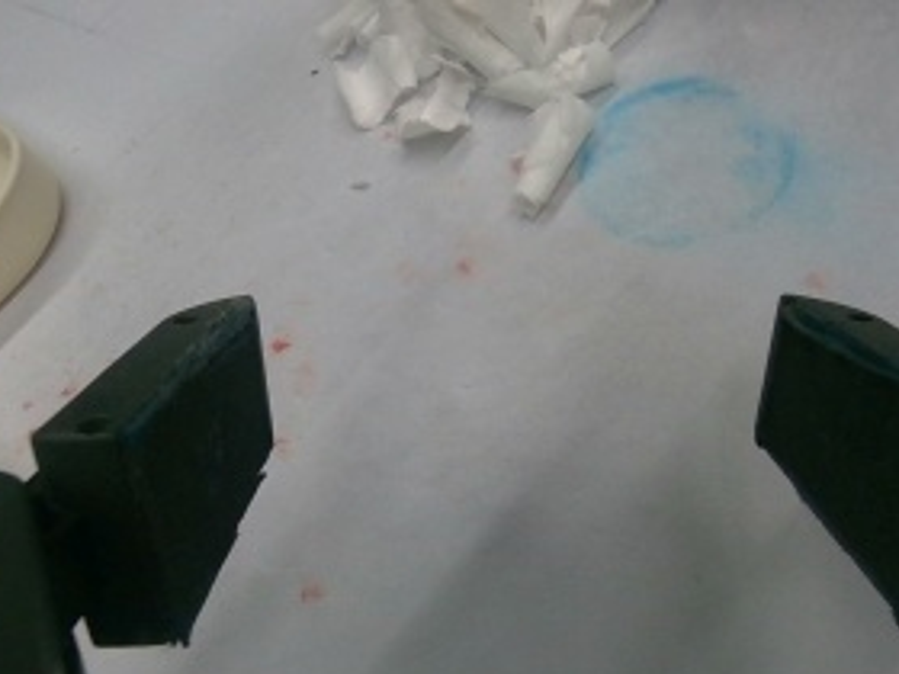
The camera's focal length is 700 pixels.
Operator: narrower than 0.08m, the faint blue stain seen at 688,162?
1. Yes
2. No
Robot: 1
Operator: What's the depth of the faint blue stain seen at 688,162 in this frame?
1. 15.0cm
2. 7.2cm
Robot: 1
